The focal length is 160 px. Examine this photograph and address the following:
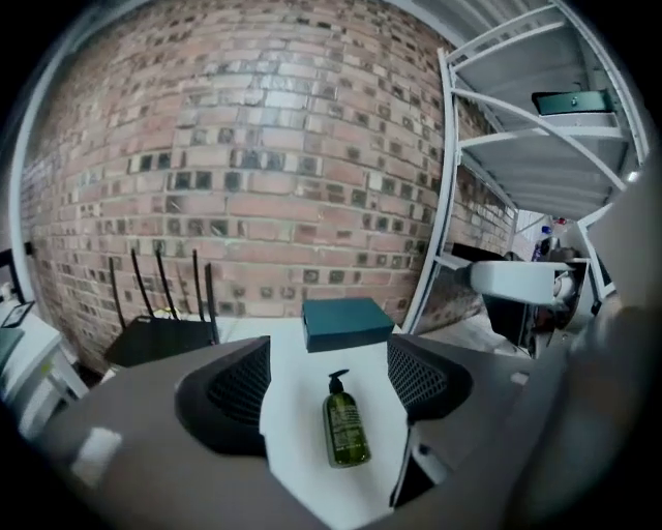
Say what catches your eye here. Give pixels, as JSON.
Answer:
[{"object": "bottle", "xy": [344, 427]}]

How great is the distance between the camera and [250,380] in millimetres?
62

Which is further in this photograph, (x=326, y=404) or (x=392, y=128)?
(x=392, y=128)

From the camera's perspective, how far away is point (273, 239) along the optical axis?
38.7 cm

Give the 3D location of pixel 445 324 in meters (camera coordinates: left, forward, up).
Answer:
(-0.690, 0.784, -0.372)

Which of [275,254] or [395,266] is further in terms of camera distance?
[395,266]

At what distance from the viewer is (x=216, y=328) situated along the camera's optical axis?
11.03 inches

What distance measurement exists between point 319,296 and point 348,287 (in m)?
0.097

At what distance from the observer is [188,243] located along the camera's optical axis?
323 millimetres

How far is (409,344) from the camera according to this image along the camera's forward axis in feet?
0.229

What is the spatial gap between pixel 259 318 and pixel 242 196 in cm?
34.9

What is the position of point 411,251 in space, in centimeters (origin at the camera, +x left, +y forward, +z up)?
(-29.0, 52.6, 4.3)

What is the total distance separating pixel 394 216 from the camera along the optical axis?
0.466m

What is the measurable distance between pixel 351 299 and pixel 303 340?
19.8 centimetres

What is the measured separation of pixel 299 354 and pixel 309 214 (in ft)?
1.149

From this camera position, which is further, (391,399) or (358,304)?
(358,304)

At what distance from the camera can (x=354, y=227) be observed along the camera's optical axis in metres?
0.439

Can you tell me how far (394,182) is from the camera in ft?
1.416
